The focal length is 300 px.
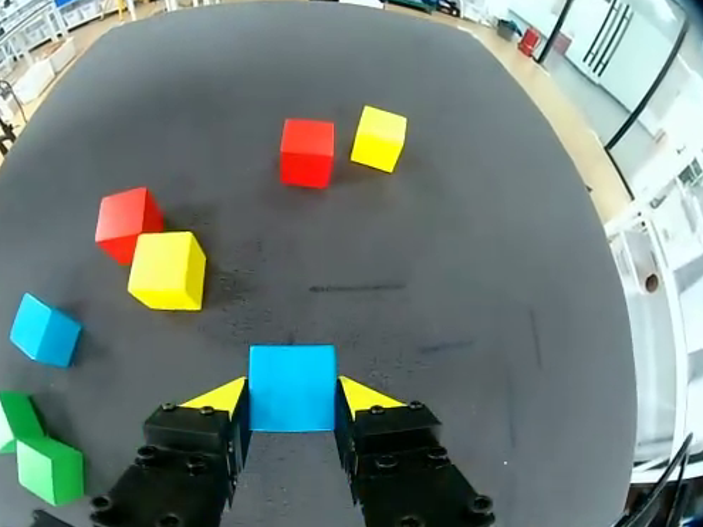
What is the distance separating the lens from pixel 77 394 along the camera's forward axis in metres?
0.102

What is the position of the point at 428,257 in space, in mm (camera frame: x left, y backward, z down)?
(-47, -181, -4)

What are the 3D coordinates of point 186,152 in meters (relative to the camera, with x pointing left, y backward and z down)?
(0.114, -0.180, -0.081)

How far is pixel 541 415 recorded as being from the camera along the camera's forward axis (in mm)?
154

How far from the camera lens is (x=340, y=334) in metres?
0.151

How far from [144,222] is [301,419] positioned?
12.0 centimetres

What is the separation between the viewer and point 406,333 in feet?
0.521

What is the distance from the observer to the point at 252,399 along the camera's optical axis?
0.305ft

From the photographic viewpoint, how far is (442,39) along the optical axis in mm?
360

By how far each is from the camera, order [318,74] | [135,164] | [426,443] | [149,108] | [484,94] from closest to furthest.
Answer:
[426,443], [135,164], [149,108], [318,74], [484,94]

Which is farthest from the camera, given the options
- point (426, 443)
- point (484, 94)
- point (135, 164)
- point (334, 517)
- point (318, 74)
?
point (484, 94)

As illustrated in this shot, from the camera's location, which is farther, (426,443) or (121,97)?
(121,97)

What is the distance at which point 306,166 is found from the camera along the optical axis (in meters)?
0.170

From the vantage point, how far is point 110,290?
0.429 ft

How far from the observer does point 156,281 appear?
11.3 centimetres

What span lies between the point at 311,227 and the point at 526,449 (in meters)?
0.200

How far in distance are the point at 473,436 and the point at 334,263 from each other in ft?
0.428

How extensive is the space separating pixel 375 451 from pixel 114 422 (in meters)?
0.137

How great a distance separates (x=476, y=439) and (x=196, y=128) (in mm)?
284

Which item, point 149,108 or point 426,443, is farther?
point 149,108

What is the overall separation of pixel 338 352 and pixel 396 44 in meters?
0.372

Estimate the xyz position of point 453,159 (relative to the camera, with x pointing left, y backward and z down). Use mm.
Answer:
(-86, -225, -84)

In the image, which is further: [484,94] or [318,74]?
[484,94]
